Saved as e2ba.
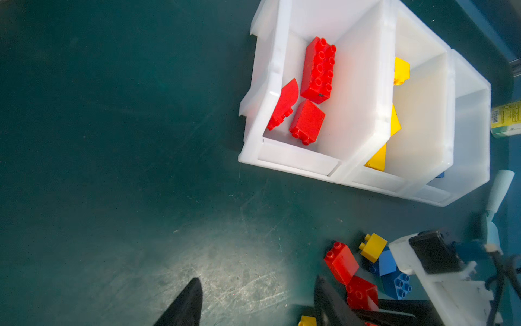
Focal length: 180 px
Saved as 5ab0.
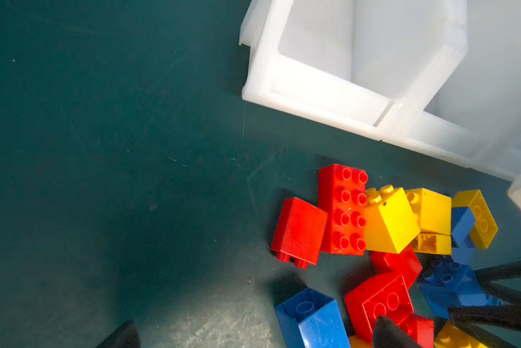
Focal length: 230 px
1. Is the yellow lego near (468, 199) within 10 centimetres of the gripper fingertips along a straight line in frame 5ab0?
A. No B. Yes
A
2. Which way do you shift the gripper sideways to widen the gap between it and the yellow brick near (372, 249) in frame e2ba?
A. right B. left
B
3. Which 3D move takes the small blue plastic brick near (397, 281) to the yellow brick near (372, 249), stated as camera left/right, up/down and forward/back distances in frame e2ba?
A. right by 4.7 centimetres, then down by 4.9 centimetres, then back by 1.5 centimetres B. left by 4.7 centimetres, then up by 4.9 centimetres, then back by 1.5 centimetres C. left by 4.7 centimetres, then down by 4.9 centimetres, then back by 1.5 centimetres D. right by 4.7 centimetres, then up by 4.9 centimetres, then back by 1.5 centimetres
B
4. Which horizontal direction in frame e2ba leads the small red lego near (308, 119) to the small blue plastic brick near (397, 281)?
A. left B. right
B
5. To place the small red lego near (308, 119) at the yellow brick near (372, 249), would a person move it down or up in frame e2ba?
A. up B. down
B
